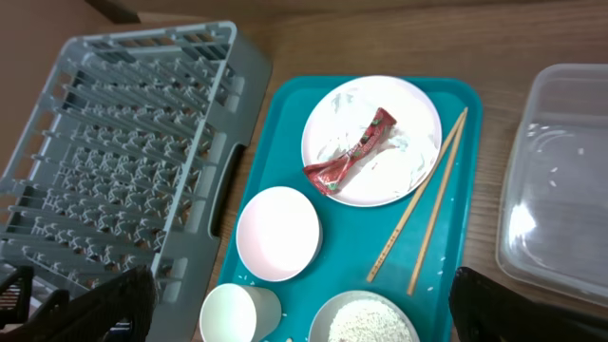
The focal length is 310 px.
Which side of the teal tray @ column 357, row 227 is the cup on in the image, left or right? -> Left.
Toward the cup in the image: is the white bowl @ column 279, row 237 moved up or down? -> Down.
is the white bowl @ column 279, row 237 on the right of the claw? -> No.
